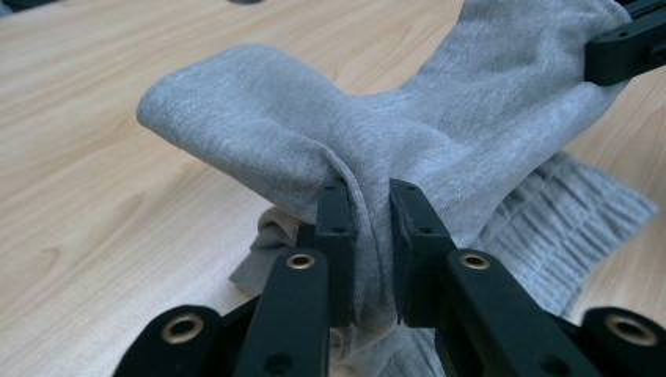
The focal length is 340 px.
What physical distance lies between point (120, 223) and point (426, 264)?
0.619ft

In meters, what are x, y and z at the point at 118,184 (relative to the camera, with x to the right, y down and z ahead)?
(-0.134, -0.003, 0.212)

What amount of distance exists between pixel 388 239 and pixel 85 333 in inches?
6.40

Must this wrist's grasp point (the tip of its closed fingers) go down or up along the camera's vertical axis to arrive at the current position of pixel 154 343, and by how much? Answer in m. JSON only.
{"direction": "down", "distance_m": 0.017}

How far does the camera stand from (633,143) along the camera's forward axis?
28.2 centimetres

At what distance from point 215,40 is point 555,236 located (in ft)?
1.02

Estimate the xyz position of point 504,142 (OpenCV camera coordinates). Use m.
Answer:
(0.071, -0.019, 0.140)

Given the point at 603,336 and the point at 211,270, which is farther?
the point at 211,270

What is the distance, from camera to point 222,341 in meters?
0.06

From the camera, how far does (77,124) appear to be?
235 millimetres

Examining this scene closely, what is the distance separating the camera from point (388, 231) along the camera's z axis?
94mm

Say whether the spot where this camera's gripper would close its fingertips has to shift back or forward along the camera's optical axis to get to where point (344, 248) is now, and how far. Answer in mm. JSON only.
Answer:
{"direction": "back", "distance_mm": 36}

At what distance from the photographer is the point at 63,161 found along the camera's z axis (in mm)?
217

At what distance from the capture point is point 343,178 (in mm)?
103

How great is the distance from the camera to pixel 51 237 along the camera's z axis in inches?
7.42

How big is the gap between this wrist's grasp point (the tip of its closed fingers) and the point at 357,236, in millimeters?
21

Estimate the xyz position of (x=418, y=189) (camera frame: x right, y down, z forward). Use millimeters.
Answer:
(24, 0, 98)

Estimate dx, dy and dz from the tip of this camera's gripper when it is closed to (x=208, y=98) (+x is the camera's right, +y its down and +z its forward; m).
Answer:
(-0.052, -0.038, 0.001)

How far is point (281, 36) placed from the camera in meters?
0.32

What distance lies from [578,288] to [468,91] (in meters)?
0.14

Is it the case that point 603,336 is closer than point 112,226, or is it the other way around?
point 603,336

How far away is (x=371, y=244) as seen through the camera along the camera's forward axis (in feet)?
0.30

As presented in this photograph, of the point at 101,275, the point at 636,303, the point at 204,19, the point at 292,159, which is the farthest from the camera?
the point at 204,19

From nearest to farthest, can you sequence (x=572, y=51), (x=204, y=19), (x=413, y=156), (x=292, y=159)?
(x=292, y=159) → (x=413, y=156) → (x=572, y=51) → (x=204, y=19)

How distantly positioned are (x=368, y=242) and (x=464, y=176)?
53 mm

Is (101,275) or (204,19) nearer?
(101,275)

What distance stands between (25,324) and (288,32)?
0.940 ft
